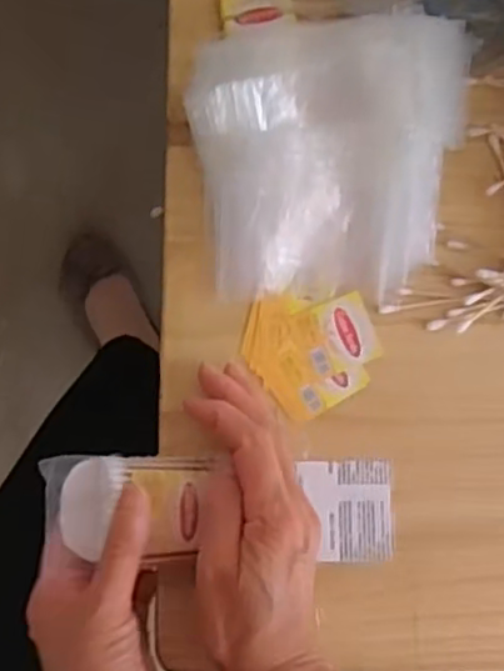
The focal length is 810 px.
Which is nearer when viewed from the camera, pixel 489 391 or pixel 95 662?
pixel 95 662

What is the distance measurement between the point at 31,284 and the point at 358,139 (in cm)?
58.8

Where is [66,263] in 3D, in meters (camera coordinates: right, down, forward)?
(-0.206, -0.081, 0.899)

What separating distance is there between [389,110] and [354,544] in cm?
23.0

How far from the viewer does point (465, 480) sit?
445 millimetres

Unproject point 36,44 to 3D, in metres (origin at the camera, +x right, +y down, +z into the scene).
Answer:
(-0.259, -0.350, 0.973)

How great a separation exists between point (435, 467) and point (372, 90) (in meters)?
0.205

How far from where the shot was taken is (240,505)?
37.8 cm

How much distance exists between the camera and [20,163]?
93.9 centimetres

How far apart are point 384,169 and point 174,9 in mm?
161

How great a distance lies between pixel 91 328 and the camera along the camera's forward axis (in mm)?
899

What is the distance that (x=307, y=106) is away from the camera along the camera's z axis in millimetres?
430

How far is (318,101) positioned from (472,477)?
220 millimetres

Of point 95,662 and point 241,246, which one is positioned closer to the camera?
point 95,662

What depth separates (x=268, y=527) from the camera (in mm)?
366

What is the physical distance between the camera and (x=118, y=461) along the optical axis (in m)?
0.403

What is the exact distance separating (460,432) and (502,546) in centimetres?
6.4

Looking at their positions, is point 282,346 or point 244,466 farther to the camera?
point 282,346

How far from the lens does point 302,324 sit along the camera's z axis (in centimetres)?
44.7

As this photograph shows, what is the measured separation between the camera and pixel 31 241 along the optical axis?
0.922 meters

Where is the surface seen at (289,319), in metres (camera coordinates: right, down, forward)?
(0.021, -0.009, 0.448)
